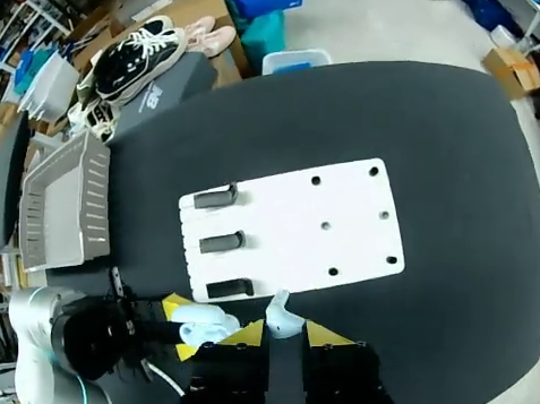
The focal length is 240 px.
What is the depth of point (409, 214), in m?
0.301
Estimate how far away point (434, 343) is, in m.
0.290
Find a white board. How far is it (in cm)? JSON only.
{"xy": [309, 231], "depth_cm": 30.8}
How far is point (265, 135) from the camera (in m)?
0.328
